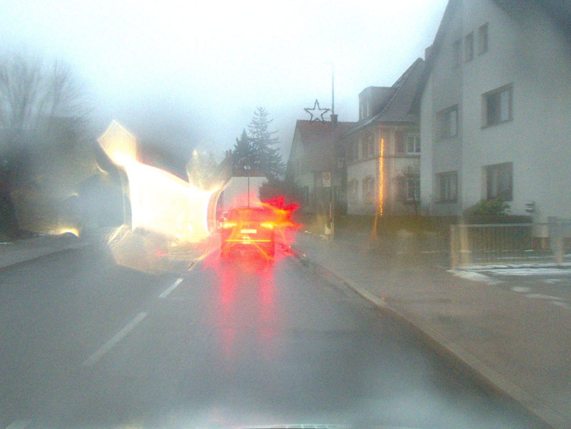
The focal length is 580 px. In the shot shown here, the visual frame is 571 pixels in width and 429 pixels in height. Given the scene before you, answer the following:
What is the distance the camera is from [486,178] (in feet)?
77.1

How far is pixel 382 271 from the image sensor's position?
46.7 feet

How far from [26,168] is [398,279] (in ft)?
103

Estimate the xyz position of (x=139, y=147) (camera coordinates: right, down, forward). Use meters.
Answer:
(-5.83, -2.57, 23.07)

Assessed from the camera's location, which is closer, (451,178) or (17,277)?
(17,277)

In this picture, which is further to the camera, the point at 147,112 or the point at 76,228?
the point at 76,228

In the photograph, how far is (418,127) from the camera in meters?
36.4

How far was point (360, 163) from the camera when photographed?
40906 millimetres

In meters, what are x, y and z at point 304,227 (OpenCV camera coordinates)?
(1.26, 0.81, 37.32)

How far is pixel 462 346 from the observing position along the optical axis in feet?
20.1

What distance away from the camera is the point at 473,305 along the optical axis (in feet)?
28.8

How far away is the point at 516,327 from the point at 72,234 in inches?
1116

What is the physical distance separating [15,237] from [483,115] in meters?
23.1

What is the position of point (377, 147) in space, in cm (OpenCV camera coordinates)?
(581, -406, 3655)

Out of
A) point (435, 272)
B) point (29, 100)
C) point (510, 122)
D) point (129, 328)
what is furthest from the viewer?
point (29, 100)

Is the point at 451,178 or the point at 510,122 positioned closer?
the point at 510,122

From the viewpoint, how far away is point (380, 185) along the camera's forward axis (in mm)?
36237

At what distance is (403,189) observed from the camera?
36.3 meters

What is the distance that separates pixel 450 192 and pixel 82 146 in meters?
24.8

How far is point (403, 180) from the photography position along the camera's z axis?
36.4 m

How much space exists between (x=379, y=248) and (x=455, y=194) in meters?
8.06

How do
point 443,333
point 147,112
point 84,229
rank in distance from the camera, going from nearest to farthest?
point 443,333, point 147,112, point 84,229

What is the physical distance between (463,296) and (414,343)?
10.2 feet
